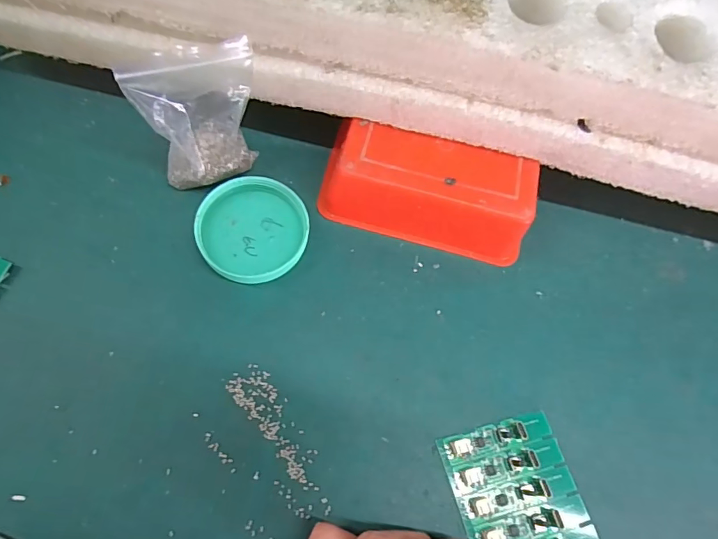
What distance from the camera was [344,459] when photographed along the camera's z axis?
0.748ft

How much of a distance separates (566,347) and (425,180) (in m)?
0.128

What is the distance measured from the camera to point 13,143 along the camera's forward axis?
272 mm

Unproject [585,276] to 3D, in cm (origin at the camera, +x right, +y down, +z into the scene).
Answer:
(13.9, 0.5, 28.9)

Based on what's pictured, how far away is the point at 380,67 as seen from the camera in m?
0.234

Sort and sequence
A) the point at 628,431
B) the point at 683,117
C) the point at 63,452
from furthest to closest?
the point at 628,431 > the point at 683,117 > the point at 63,452

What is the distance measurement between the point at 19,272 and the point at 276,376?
164 millimetres

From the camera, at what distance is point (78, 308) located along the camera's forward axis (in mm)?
237

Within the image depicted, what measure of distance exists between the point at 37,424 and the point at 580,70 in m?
0.316

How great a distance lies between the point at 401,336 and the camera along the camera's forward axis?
0.259 meters

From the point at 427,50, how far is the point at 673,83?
11.1 cm

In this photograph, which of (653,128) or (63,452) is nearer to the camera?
(63,452)

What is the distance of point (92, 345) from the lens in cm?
23.1

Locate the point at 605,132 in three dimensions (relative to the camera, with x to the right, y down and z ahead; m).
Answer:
(0.127, -0.072, 0.244)

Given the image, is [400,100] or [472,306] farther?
[472,306]

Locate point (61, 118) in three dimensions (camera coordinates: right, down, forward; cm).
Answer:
(-20.6, -10.4, 28.4)

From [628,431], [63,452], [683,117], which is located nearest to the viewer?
[63,452]

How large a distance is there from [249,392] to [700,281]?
283 mm

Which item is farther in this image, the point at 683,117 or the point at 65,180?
the point at 65,180

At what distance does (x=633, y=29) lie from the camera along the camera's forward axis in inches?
8.62

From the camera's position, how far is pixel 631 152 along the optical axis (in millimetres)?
247

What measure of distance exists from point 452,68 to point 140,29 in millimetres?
174

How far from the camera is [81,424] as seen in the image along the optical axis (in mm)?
215
